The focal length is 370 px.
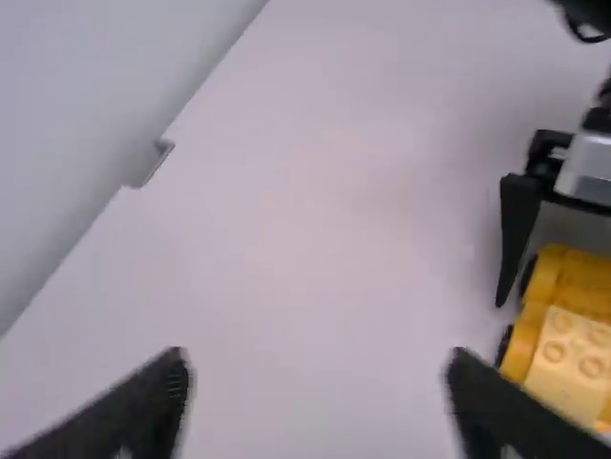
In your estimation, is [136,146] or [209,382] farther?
[136,146]

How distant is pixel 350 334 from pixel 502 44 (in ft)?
0.995

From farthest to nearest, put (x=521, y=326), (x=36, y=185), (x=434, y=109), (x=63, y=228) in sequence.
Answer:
1. (x=63, y=228)
2. (x=36, y=185)
3. (x=434, y=109)
4. (x=521, y=326)

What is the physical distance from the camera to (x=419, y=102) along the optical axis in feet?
1.115

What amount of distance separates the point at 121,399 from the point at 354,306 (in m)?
0.209

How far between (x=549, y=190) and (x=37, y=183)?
0.429 m

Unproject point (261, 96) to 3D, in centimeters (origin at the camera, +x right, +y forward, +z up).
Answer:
(-5.8, 41.0, 15.1)

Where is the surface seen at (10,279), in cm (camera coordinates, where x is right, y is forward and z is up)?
(-29.6, 36.0, -4.5)

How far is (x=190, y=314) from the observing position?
0.980ft

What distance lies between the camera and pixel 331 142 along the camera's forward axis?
0.346 meters

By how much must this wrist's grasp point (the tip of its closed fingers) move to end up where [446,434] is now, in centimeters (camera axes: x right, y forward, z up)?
(7.5, 11.7, -8.1)

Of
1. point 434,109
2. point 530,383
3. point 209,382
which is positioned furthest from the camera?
point 434,109

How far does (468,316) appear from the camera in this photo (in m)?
0.239

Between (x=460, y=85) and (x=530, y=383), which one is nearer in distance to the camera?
(x=530, y=383)

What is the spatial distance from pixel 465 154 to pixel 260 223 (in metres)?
0.179

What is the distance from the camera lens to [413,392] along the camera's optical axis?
227mm

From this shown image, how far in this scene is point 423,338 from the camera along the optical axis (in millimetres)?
240

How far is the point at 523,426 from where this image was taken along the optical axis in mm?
60

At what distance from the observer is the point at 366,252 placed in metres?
0.281

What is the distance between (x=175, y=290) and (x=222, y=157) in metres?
0.143

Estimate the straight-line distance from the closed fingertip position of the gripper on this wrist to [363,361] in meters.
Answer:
0.160

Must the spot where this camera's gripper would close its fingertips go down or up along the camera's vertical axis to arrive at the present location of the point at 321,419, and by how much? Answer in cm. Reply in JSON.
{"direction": "down", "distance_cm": 8.3}

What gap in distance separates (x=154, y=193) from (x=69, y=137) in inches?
3.87

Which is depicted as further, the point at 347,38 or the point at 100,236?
the point at 347,38

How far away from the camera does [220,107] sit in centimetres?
42.1

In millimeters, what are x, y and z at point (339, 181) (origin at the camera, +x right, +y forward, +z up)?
(22, 321, 45)

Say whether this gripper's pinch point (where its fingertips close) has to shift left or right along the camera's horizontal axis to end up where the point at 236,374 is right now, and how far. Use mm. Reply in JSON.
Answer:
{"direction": "left", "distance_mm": 55}
